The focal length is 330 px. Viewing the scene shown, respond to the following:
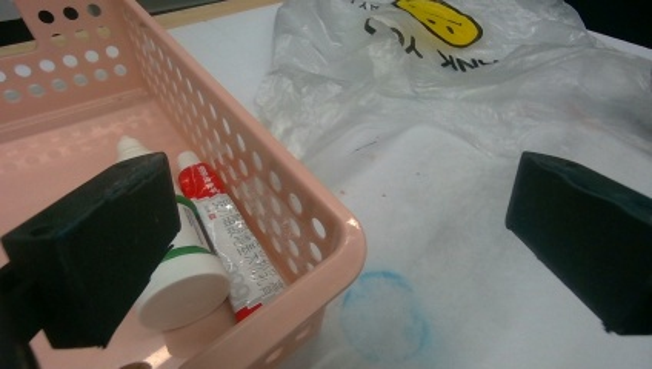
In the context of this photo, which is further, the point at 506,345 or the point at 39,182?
the point at 39,182

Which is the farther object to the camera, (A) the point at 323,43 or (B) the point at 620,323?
(A) the point at 323,43

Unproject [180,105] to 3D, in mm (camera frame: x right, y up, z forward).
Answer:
(-97, 53, 221)

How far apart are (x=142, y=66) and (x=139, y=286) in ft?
0.846

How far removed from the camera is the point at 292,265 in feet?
0.546

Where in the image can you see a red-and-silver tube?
[231,237]

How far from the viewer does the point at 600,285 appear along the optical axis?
2.55 inches

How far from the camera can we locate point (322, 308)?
0.095 m

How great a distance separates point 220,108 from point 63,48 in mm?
179

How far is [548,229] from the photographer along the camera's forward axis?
0.075 metres

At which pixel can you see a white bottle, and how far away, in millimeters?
(180, 280), 140 millimeters

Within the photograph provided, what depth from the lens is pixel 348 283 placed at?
0.099 metres

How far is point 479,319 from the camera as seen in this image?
0.176 meters

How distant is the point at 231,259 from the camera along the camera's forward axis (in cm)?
17.6

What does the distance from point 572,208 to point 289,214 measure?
0.102m

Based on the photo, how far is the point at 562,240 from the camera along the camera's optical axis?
0.071 m

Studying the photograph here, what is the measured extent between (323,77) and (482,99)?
0.502ft

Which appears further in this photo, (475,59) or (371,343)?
(475,59)

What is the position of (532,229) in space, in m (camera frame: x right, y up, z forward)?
(0.049, -0.011, 0.079)
